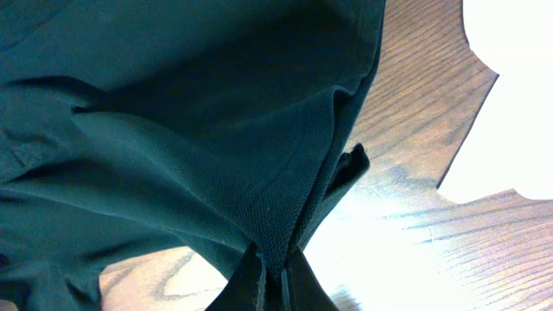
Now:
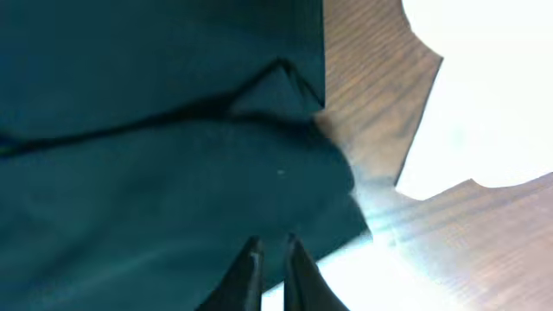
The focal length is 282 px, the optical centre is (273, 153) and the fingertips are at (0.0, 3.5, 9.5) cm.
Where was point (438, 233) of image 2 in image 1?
[475, 236]
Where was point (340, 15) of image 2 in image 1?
[404, 31]
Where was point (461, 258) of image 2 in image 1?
[496, 264]
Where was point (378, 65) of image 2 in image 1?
[435, 77]
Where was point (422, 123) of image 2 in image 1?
[471, 133]
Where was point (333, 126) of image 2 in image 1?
[384, 128]
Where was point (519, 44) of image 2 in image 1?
out of view
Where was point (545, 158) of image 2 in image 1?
out of view
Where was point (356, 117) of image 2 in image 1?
[407, 122]
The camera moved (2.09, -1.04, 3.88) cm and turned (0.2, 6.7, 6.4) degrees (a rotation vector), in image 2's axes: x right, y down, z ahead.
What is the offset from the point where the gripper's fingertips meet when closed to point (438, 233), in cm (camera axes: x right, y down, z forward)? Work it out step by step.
Same point in image 1: (475, 236)
Lens distortion: small
Corrected for the turn = (475, 236) rotated by (-0.2, -6.7, -6.4) degrees = (436, 211)
Disparity in y = 211 - 233 = -22 px
Pixels from centre = 211 - 153 = 58 px
Depth = (focal length * move down - pixels from centre * move ahead) / disparity = (282 * (-1.04) - 58 * 3.88) / (-22) = (-293.28 - 225.04) / (-22) = -518.32 / (-22) = 23.6 cm
Right of the camera ≈ 14.0 cm
Down from the camera ≈ 6.7 cm
Offset = (right, down, depth) - fingertips = (14.0, 6.7, 23.6) - (0.0, 3.5, 9.5) = (14.0, 3.2, 14.1) cm
Would closing now pinch that exact spot? no
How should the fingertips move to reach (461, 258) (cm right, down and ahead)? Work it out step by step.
Same point in image 1: (496, 264)
Lens distortion: small
Corrected for the turn = (496, 264) rotated by (-0.2, -6.7, -6.4) degrees = (457, 234)
Disparity in y = 234 - 258 = -24 px
Pixels from centre = 234 - 153 = 81 px
Depth = (focal length * move down - pixels from centre * move ahead) / disparity = (282 * (-1.04) - 81 * 3.88) / (-24) = (-293.28 - 314.28) / (-24) = -607.56 / (-24) = 25.3 cm
Right of the camera ≈ 17.1 cm
Down from the camera ≈ 9.6 cm
Offset = (right, down, depth) - fingertips = (17.1, 9.6, 25.3) - (0.0, 3.5, 9.5) = (17.1, 6.1, 15.8) cm
Would closing now pinch that exact spot? no
